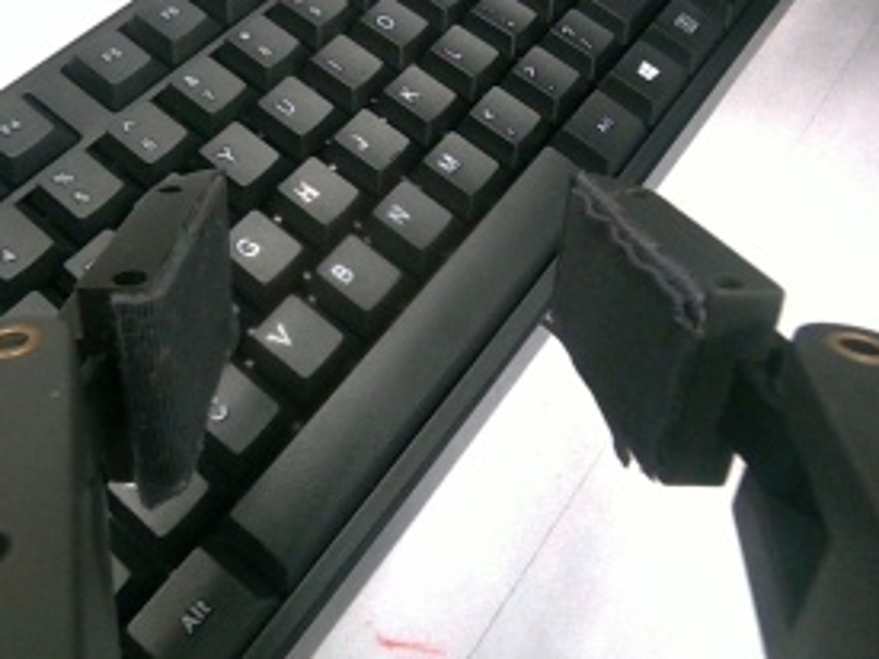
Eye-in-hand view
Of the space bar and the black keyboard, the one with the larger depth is the black keyboard.
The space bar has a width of 1.6 centimetres.
